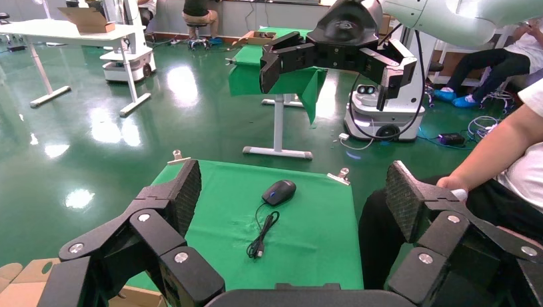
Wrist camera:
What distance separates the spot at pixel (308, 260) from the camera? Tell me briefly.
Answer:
25.6 in or so.
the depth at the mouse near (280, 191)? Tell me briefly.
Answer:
31.5 in or so.
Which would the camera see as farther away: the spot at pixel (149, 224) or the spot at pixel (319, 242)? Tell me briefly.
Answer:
That's the spot at pixel (319, 242).
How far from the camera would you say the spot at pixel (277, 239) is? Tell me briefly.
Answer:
Around 27.4 in.
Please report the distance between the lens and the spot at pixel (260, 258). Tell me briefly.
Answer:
25.6 in from the camera.
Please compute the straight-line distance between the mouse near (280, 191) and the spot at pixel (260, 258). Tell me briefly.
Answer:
About 8.1 in apart.
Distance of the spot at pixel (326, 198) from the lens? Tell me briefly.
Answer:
Somewhere near 32.4 in.
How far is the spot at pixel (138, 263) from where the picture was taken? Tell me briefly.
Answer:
Around 4.1 in.
